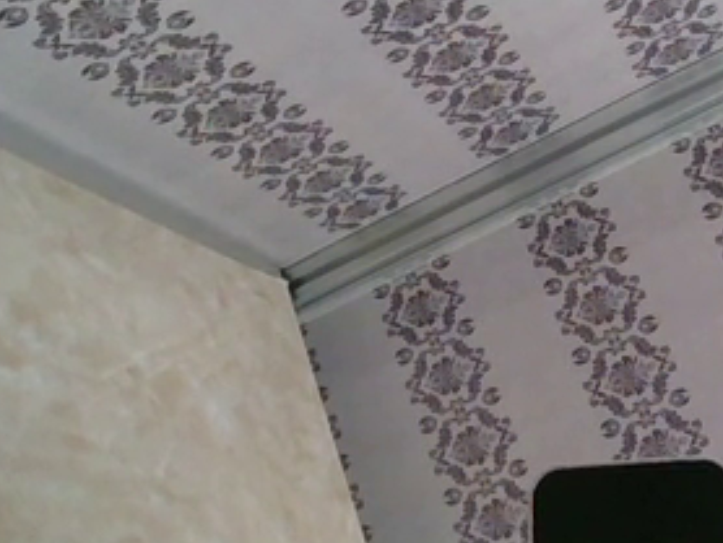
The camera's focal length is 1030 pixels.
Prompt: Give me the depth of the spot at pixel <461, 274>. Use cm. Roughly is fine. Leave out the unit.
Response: 83

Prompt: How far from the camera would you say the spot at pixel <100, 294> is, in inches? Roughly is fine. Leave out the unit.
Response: 22

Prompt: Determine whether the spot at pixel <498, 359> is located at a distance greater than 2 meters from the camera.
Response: no

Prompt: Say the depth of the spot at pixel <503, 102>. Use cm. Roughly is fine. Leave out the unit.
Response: 74

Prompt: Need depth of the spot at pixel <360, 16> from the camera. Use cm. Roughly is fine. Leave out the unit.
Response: 61

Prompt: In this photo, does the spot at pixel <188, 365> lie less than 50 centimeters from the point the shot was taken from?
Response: no

